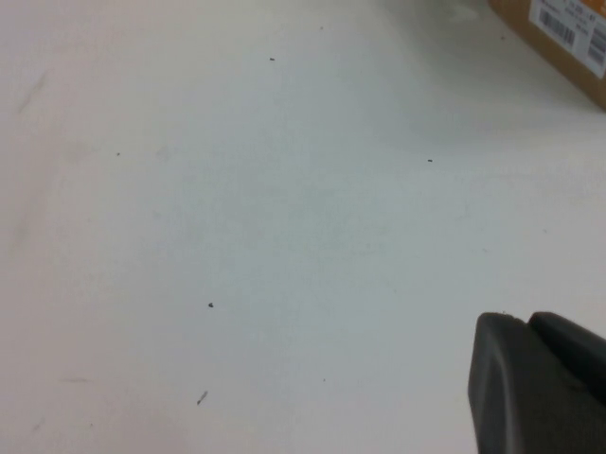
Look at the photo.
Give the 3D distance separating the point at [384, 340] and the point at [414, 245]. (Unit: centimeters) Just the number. 6.5
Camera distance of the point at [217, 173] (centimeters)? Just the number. 36.5
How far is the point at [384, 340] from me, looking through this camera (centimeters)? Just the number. 26.5
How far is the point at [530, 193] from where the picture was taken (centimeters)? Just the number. 33.4
